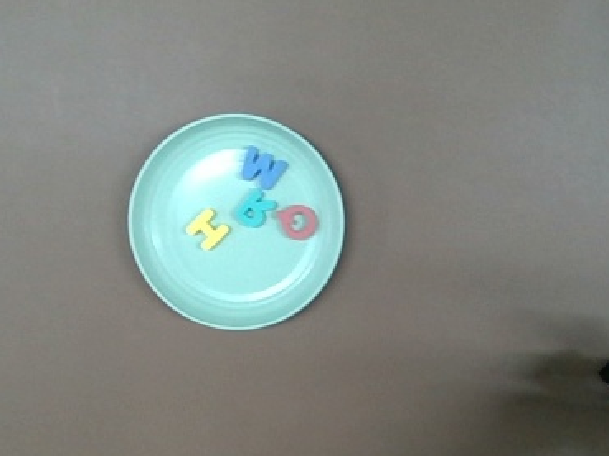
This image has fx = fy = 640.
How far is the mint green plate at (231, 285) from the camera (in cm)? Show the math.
Physical span ≈ 20.2 cm
Opposite edges: (127, 223), (345, 223)
Apparent span = 345 − 127 = 218 px
Distance = focal length × physical span / apparent span = 640 × 20.2 / 218 = 59.3 cm
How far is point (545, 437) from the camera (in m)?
0.638
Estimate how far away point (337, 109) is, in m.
0.593
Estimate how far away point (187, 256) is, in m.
0.619
